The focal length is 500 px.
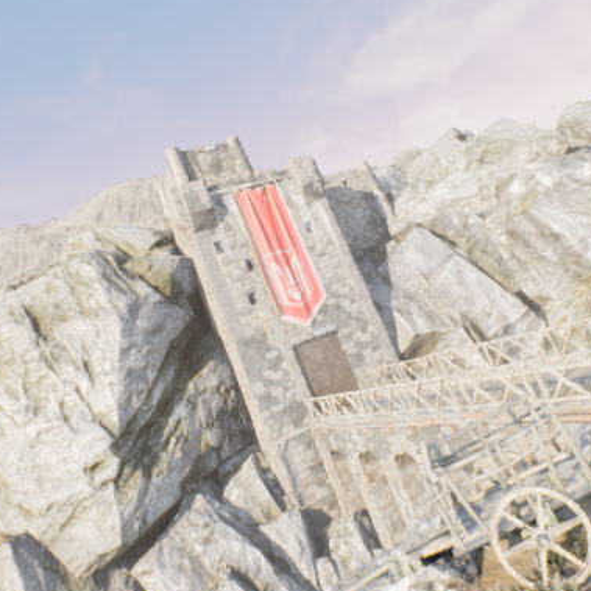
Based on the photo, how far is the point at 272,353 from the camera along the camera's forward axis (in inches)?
1097

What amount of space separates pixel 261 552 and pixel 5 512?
38.0 feet

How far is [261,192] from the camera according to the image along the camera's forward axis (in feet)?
97.9

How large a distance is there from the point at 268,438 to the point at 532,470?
19.8 metres

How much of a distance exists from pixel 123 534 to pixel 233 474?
6.32 m

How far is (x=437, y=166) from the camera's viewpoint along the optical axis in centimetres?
3707

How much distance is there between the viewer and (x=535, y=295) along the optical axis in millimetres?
31284

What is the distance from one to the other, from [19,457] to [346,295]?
61.3 ft

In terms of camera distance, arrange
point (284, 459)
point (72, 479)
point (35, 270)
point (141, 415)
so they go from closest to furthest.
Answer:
point (72, 479) < point (141, 415) < point (284, 459) < point (35, 270)

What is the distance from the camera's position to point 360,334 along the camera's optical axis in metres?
30.3

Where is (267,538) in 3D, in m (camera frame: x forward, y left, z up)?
(24.94, 1.41, -10.87)

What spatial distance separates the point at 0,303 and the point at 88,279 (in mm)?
5297

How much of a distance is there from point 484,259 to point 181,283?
19.5 meters

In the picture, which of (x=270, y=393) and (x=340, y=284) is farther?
(x=340, y=284)

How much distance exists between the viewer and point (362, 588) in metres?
8.10

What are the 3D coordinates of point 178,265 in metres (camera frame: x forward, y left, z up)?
(29.09, 6.95, 1.84)

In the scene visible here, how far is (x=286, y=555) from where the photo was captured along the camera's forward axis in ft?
80.5

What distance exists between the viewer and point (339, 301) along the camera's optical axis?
99.3 ft

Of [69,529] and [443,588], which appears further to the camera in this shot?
[69,529]

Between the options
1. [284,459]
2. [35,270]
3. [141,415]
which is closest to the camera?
[141,415]

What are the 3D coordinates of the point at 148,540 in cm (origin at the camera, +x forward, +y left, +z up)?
(2451, 680, -1094)

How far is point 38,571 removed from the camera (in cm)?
2198
